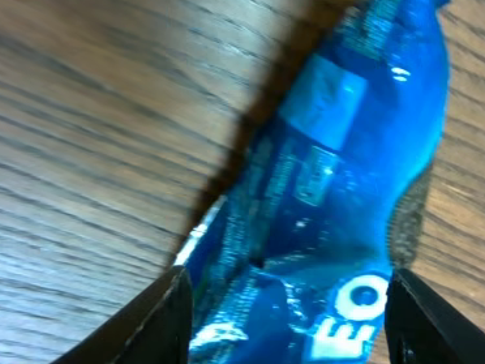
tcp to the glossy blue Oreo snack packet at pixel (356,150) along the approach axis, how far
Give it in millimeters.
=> 27 mm.
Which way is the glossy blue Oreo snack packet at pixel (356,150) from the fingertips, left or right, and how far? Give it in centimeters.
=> 1.8 cm to the right.
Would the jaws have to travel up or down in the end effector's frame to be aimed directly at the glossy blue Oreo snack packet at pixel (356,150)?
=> Up.
